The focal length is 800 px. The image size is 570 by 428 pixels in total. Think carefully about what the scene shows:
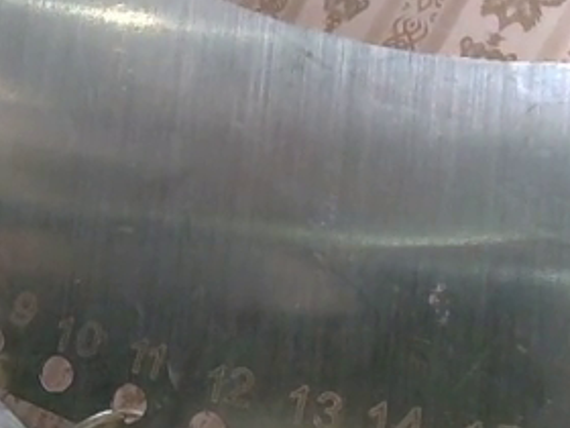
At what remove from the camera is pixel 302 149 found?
0.289ft

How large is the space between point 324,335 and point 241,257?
12 millimetres

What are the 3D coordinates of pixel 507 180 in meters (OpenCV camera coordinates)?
(0.022, -0.003, 0.085)

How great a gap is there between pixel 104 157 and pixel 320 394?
0.036 metres

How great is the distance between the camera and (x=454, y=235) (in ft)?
0.277

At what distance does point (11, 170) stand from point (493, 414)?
0.196 ft

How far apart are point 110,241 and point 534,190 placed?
4.5cm

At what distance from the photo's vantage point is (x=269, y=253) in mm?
87

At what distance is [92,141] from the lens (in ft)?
0.299

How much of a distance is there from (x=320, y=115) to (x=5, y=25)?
41 mm

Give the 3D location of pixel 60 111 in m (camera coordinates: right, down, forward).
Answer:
(-0.027, -0.012, 0.092)

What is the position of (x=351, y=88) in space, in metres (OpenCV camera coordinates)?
(0.007, -0.014, 0.089)

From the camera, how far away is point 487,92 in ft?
0.285

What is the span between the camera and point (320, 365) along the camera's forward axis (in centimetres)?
8.5

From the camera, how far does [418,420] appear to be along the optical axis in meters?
0.084

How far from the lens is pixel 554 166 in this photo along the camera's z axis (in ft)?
0.277

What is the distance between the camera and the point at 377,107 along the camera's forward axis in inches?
3.47

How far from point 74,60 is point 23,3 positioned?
1.1cm
